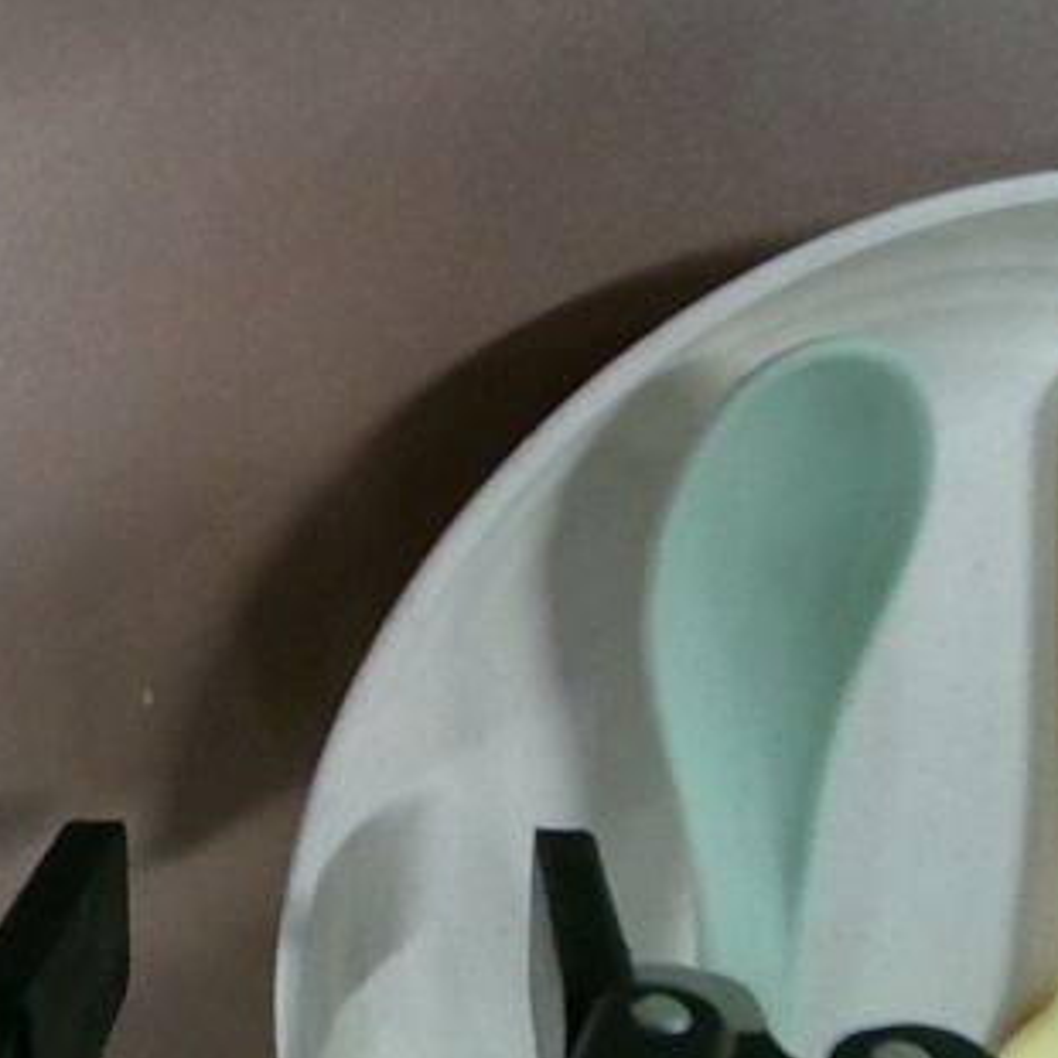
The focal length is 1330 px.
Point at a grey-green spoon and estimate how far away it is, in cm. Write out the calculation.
Pixel: (796, 499)
Edge pixels: (695, 890), (838, 338)
Size in pixels = sqrt((838 - 695)**2 + (890 - 338)**2) = 570 px
Real size ~ 7.6 cm
Distance = focal length * real size / size in pixels = 1330 * 7.6 / 570 = 17.7 cm
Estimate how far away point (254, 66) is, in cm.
15.2
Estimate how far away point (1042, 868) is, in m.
0.203
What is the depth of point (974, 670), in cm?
19.1
